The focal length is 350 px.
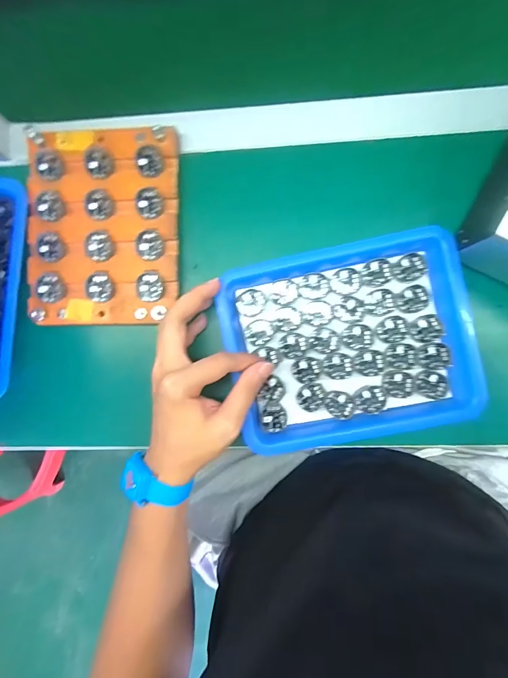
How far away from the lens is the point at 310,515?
32.8cm

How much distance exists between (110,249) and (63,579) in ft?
5.919

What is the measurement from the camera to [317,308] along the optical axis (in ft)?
1.063

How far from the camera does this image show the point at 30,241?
0.337 m

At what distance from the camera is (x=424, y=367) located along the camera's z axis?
317 mm

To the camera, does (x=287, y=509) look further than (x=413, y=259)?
Yes

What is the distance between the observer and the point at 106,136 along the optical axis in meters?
0.335

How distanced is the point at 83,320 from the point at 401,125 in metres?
0.372

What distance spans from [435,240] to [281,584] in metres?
0.309

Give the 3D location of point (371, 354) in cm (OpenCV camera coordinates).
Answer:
(10.9, 1.4, 32.1)

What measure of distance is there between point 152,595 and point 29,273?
317 millimetres

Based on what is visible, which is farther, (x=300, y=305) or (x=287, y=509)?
(x=287, y=509)

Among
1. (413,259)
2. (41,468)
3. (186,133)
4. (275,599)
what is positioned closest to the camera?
(275,599)

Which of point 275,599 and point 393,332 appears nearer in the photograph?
point 275,599

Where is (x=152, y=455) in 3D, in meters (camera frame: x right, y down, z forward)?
(-0.089, 0.102, 0.302)

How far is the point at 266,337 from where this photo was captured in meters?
0.327

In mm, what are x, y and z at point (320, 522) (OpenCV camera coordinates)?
(60, 166, 313)

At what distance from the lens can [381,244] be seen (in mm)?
321

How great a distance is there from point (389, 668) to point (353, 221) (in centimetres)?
35.5

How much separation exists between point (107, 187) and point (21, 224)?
0.090 m

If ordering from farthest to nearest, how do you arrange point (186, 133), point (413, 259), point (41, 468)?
point (41, 468)
point (186, 133)
point (413, 259)

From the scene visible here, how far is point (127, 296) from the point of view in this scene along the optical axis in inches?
13.05

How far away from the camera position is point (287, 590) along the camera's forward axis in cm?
25.6
